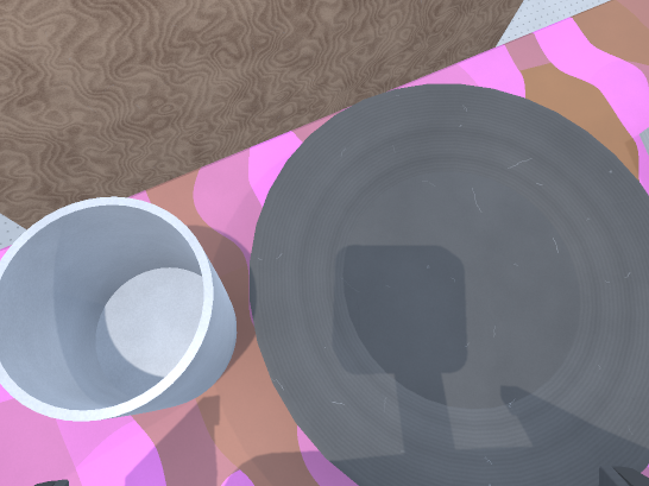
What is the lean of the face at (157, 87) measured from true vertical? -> approximately 0°
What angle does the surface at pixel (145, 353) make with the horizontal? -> approximately 0°
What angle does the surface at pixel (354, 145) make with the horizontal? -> approximately 22°
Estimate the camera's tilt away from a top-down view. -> approximately 17°
